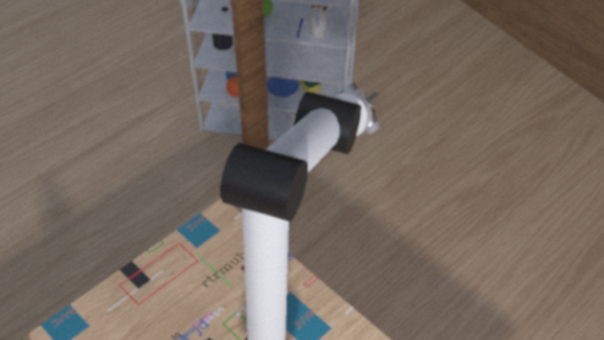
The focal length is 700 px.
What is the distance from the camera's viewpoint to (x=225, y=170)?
2.675 feet

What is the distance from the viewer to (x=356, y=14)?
2.63 m

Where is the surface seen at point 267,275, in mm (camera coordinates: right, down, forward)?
(-46, 141, 925)

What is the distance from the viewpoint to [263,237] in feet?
2.86

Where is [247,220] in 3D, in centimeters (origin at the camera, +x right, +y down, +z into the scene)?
(-6.7, 6.3, 86.2)

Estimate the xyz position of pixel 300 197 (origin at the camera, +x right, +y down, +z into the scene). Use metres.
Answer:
(-0.002, 0.034, 0.858)

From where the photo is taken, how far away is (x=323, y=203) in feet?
8.65

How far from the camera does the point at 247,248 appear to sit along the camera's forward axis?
903 mm

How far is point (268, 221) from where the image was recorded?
85.1 centimetres

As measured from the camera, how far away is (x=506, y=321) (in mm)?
2305

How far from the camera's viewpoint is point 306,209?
8.585ft

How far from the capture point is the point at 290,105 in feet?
9.00
